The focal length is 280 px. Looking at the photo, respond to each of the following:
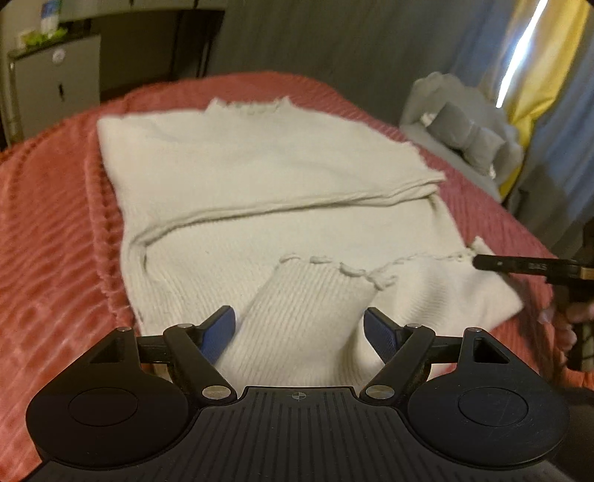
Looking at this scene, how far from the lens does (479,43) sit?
2.442ft

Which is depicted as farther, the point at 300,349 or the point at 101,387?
the point at 300,349

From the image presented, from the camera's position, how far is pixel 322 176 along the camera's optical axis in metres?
0.28

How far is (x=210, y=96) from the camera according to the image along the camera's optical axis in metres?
0.37

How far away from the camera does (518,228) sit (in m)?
0.46

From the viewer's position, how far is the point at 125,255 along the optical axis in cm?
15.6

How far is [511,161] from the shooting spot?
0.77 meters

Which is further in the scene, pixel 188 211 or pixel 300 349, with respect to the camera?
pixel 188 211

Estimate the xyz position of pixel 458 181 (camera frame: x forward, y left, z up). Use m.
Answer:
(0.487, -0.324, 0.131)

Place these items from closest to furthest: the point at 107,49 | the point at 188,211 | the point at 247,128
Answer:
1. the point at 188,211
2. the point at 247,128
3. the point at 107,49

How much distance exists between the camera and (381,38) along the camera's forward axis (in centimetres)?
90.8

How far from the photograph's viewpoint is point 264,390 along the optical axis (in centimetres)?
6.3

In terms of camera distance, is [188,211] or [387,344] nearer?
[387,344]

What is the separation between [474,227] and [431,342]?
36.8cm

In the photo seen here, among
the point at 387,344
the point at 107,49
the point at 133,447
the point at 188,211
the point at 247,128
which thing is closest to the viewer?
the point at 133,447

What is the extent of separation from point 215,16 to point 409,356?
5.764 ft

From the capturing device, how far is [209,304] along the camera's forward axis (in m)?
0.17

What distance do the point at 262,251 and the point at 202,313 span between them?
6.8cm

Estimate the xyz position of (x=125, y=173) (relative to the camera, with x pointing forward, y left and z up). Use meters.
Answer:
(0.193, 0.143, 0.060)

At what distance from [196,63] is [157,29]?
368 mm

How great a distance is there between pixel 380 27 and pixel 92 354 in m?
1.33

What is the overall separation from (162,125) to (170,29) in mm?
1611

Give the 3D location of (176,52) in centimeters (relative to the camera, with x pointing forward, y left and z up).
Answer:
(134.8, 78.8, 125.2)
